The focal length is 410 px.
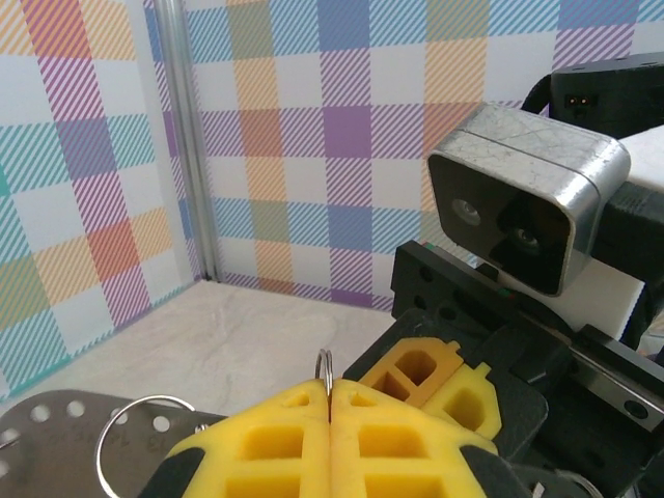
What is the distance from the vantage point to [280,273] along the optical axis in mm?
878

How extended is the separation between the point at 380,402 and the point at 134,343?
0.664m

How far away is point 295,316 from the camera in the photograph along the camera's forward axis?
707 millimetres

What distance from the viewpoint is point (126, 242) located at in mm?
734

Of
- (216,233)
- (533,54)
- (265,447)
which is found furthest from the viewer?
(216,233)

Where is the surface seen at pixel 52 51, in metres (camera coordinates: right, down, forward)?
(-0.398, -0.289, 0.586)

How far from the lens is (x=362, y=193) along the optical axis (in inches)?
29.22

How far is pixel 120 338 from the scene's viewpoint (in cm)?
66.7

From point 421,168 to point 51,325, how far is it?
63.8cm

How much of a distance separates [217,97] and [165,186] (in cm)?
20.3

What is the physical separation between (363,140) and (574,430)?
62.8cm

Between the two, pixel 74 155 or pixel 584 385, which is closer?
pixel 584 385

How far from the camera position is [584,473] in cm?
13.2

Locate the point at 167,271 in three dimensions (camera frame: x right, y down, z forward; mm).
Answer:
(-324, 43, 832)

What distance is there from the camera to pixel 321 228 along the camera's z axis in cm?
80.2

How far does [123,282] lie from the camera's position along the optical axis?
2.415 feet

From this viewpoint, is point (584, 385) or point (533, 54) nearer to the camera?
point (584, 385)
